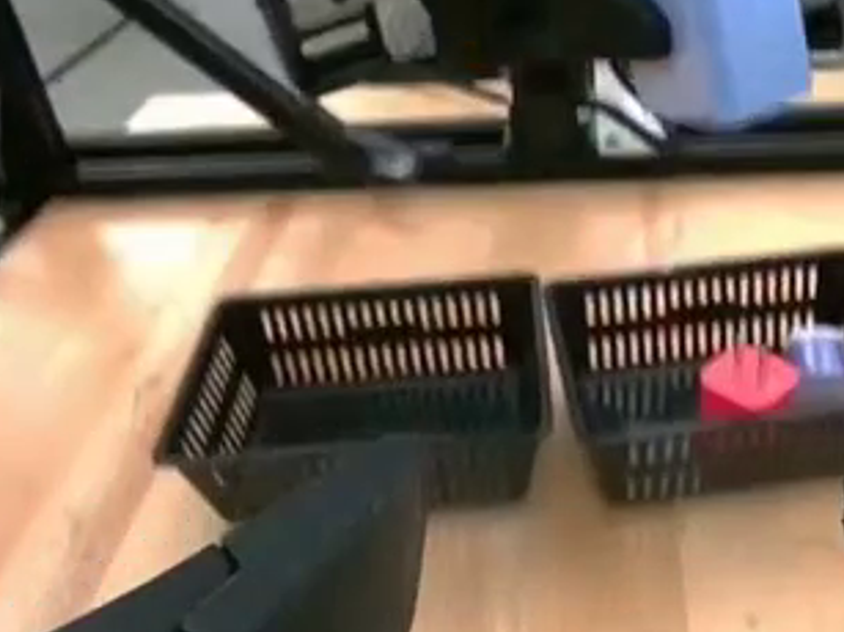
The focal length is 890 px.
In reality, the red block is 3.7cm wide.
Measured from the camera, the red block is 36.2cm away.
